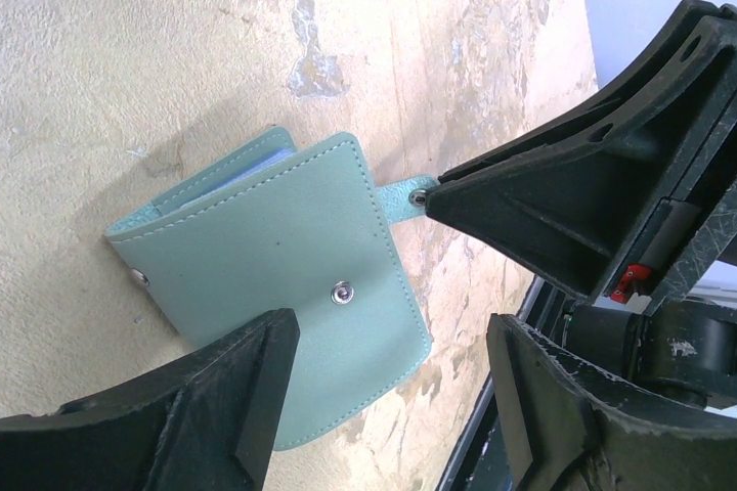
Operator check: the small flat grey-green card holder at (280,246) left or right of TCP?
Pretty sure it's left.

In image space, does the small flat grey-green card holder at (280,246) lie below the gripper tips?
No.

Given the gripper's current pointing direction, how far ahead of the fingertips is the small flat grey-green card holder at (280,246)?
About 15 mm along the axis.

